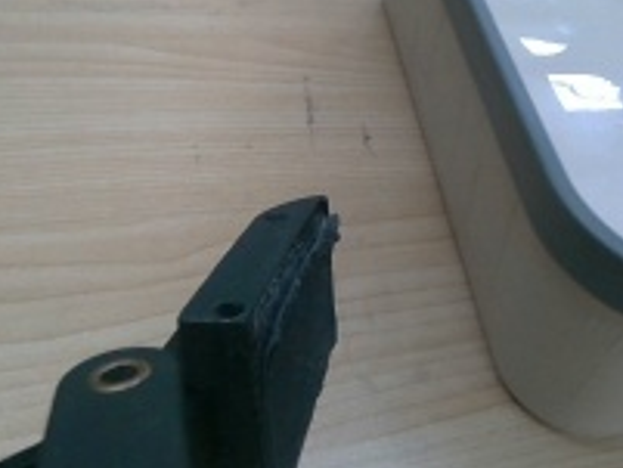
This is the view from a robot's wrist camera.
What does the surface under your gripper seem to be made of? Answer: It seems to be light-coloured wood or a wood-effect laminate.
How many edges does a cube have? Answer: Twelve edges
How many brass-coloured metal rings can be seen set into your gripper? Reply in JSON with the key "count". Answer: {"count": 1}
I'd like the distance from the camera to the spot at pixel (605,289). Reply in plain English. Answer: That's 5.0 inches.
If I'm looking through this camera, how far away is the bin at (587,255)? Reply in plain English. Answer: It's about 5.0 inches away.
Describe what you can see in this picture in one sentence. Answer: A dark gripper finger reaches in from the bottom left over a light wood-grain surface, with the rounded corner of a pale, grey-rimmed container or device at the right.
